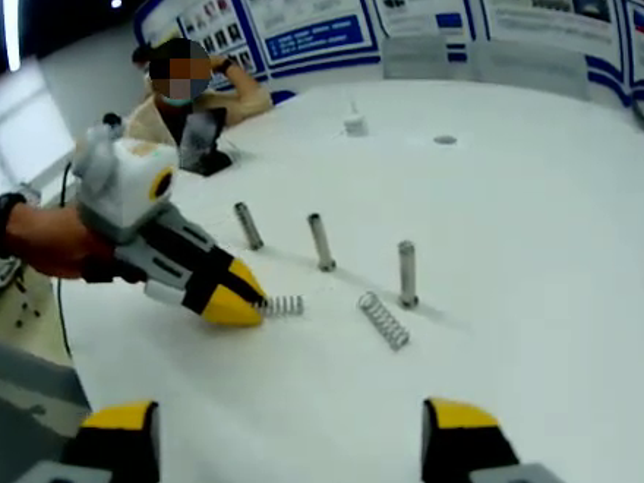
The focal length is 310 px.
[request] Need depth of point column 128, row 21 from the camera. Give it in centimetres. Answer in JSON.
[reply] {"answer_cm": 309.2}
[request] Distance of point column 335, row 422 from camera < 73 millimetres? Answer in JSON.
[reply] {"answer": false}
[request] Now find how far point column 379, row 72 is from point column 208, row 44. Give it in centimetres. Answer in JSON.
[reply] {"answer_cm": 200.9}
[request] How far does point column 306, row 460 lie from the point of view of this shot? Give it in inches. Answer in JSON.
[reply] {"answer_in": 6.0}
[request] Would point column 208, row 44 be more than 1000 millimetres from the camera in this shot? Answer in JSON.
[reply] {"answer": true}
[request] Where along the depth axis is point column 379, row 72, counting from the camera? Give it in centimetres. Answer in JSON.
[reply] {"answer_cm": 208.1}
